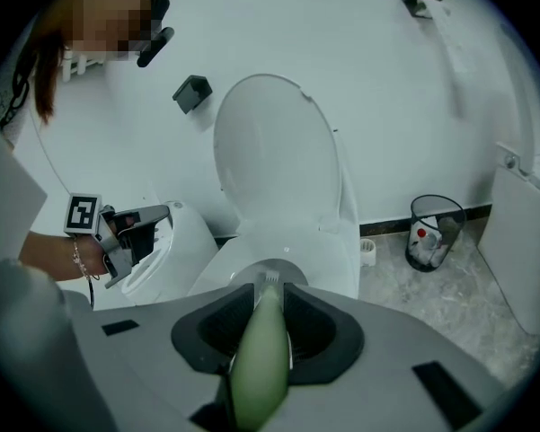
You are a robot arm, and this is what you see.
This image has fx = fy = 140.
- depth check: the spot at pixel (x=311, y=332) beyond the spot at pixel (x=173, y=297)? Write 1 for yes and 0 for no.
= 0
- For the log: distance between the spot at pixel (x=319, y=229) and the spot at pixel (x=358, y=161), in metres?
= 0.432
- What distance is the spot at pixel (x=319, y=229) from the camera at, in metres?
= 0.291
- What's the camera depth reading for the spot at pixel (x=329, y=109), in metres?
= 0.423
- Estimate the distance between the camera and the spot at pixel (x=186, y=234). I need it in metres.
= 0.670
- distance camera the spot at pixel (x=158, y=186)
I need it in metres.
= 1.089
